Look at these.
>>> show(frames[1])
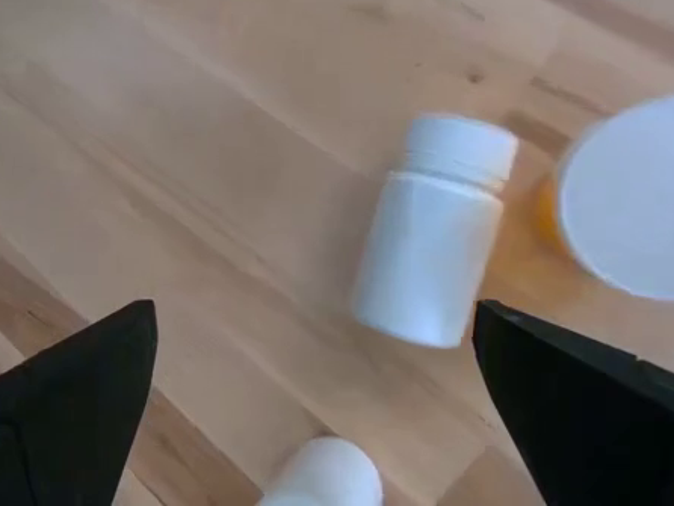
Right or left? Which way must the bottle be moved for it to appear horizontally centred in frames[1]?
left
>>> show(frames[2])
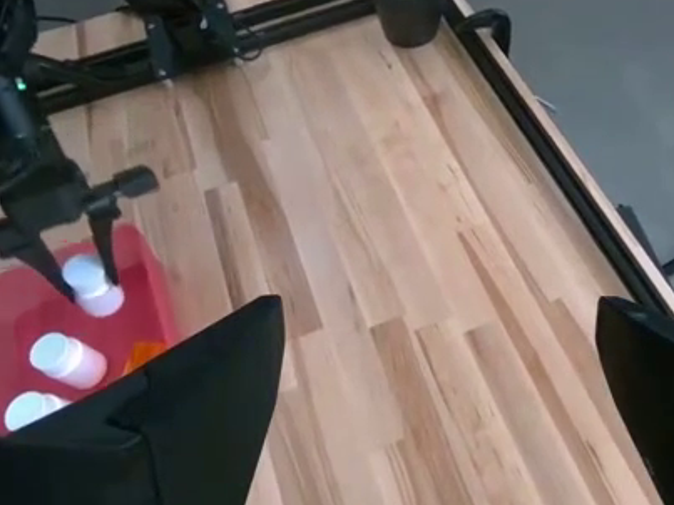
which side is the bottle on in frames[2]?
left
